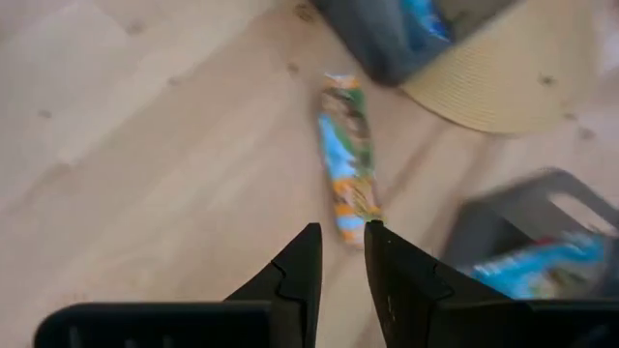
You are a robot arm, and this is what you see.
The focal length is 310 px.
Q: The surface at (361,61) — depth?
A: 30 centimetres
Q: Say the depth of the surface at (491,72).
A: 36 centimetres
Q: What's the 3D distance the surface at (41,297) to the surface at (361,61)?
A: 31 centimetres
